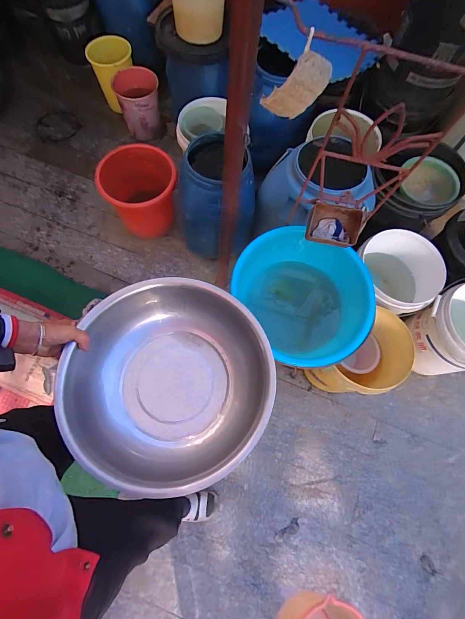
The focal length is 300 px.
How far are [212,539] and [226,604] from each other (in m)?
0.191

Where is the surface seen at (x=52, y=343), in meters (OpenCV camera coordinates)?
(-0.316, 0.061, 0.521)

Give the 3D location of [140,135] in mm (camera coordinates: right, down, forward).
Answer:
(-491, -929, 1632)

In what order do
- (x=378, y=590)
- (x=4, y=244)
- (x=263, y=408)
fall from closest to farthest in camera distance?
(x=263, y=408) → (x=378, y=590) → (x=4, y=244)

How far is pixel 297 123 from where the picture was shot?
132.8 cm

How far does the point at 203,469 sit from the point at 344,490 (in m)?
0.895

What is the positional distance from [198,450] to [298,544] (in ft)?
2.722

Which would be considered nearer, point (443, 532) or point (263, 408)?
point (263, 408)

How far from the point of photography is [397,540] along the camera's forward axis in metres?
1.076

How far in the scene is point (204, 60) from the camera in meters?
1.247

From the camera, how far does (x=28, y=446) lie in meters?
0.413

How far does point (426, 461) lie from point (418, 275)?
0.736 meters

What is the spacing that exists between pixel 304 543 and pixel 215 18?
1.965 metres

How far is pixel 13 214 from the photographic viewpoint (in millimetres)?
1459

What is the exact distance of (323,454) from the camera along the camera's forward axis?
1.170 m

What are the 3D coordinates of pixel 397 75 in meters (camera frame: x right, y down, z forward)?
(0.657, -0.928, 1.240)

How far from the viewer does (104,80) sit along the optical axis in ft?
5.150

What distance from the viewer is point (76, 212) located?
1.477m

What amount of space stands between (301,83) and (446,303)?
95.9cm

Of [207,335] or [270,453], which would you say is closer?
[207,335]

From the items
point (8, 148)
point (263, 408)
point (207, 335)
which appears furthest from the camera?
point (8, 148)

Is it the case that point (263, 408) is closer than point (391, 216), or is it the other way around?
point (263, 408)

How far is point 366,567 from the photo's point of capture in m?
1.041
